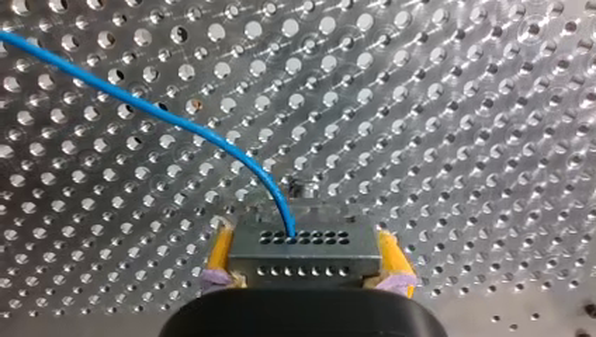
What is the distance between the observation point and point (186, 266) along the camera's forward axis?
0.978ft

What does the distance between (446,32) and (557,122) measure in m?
0.09

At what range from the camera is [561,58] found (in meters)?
0.23

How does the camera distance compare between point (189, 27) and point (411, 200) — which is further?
point (411, 200)

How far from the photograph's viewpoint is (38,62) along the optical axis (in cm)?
23.5

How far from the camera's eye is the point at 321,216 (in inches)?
5.25

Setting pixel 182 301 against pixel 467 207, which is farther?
pixel 182 301

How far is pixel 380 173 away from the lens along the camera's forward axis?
0.873 ft

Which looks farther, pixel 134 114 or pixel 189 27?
pixel 134 114

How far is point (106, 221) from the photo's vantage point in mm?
281

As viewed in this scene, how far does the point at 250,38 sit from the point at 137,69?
0.07 m

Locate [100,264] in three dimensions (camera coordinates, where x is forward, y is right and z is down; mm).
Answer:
(298, -140, 59)

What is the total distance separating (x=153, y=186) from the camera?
10.62 inches

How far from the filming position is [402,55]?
0.766 feet

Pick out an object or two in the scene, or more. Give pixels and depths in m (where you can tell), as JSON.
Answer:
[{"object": "perforated table", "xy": [457, 106], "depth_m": 0.246}, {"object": "grey metal connector", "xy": [304, 246], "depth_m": 0.121}, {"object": "thin blue cable", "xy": [176, 122]}]

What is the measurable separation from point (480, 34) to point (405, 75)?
0.04 m

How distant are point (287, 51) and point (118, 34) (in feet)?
0.30

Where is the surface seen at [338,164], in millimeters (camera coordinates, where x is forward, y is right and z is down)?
(263, 24, -10)
